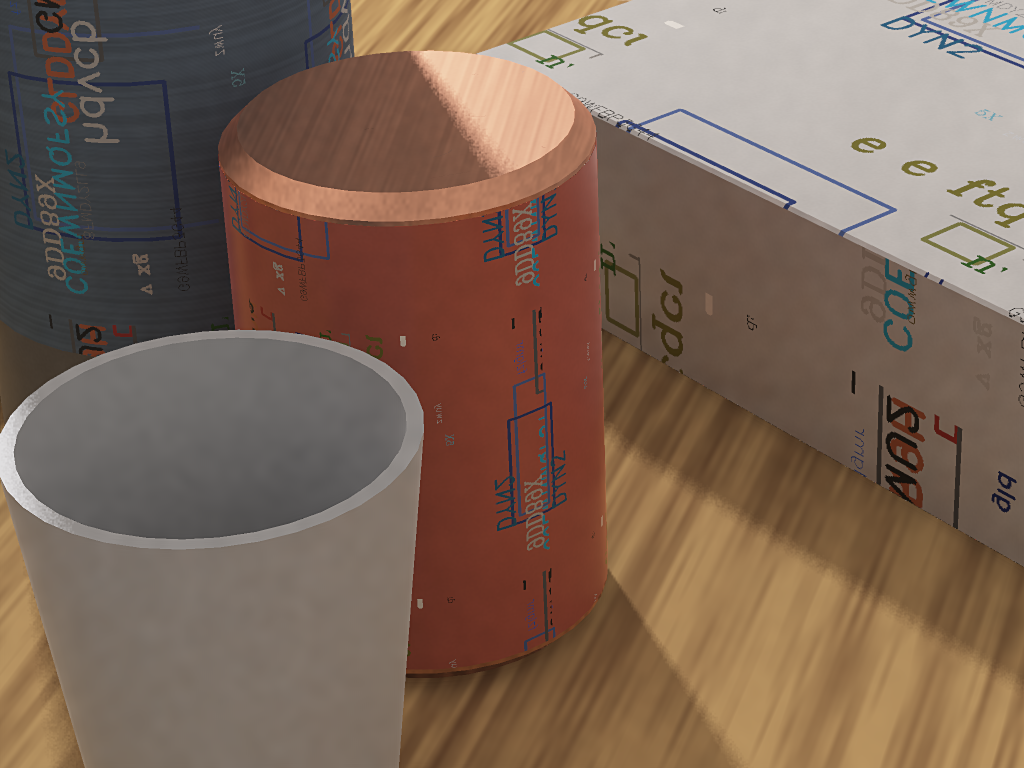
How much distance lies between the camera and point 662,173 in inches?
26.50

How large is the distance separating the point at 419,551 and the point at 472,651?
0.088ft

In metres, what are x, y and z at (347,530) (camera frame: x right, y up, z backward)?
(-0.027, -0.024, -0.475)

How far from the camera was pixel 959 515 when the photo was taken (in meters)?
0.628

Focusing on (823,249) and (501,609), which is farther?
(823,249)

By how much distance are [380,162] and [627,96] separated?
0.158 metres

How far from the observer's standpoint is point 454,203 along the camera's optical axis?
1.760 ft

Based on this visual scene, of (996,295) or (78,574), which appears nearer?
(78,574)

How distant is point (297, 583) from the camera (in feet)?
1.555

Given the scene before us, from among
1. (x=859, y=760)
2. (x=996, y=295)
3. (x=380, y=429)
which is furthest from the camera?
(x=996, y=295)

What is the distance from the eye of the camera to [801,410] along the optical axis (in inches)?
26.01

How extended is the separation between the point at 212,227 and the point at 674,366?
0.437 ft

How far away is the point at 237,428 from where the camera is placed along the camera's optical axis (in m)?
0.532

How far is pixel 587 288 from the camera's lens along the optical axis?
0.568 meters

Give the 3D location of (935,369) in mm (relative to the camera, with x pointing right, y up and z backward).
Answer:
(90, 3, -618)

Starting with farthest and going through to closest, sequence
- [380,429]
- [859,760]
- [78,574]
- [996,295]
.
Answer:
1. [996,295]
2. [859,760]
3. [380,429]
4. [78,574]

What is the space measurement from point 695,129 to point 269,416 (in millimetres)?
182

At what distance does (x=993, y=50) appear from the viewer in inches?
27.94

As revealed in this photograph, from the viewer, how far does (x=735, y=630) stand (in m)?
0.601

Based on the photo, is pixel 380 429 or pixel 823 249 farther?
pixel 823 249

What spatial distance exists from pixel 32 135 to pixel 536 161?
0.123 m

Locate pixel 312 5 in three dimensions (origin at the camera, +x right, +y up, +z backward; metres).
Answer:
(-0.042, 0.080, -0.611)

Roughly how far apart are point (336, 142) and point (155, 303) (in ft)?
0.275
